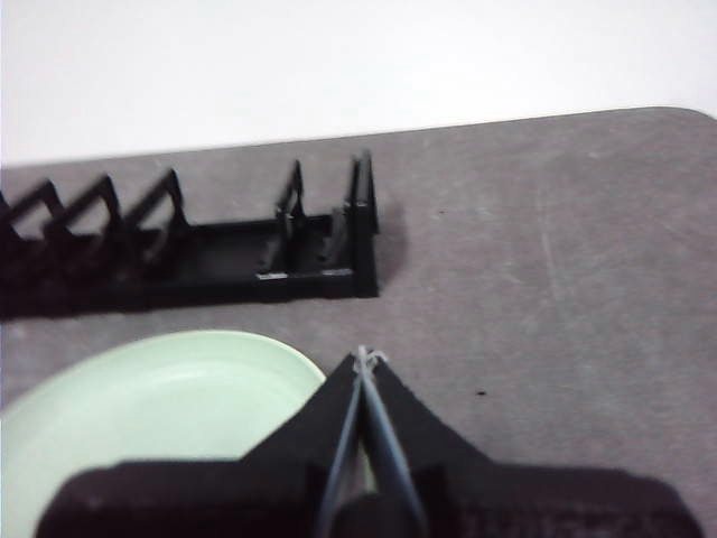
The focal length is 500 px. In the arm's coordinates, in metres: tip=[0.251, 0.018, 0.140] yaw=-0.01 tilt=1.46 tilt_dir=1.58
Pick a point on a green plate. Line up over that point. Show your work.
Green plate: pixel (195, 395)
Spot straight below the gripper: below the picture
Gap right in the picture ~ -0.119 m
Gap up in the picture ~ 0.135 m
Picture right, in the arm's axes = (cos(yaw), sin(yaw)) = (cos(-0.01), sin(-0.01)) = (1.000, -0.010)
Picture up, in the arm's axes = (-sin(yaw), cos(yaw)) = (0.010, 1.000)
Move = gap right * picture right + gap up * picture up = -0.119 * (1.000, -0.010) + 0.135 * (0.010, 1.000) = (-0.118, 0.136) m
Target = tip + move = (0.251, 0.018) + (-0.118, 0.136) = (0.133, 0.154) m
Length of the move = sqrt((-0.118)**2 + 0.136**2) = 0.180 m
Lined up before moving (within 0.02 m)? 0.180 >= 0.02, so no
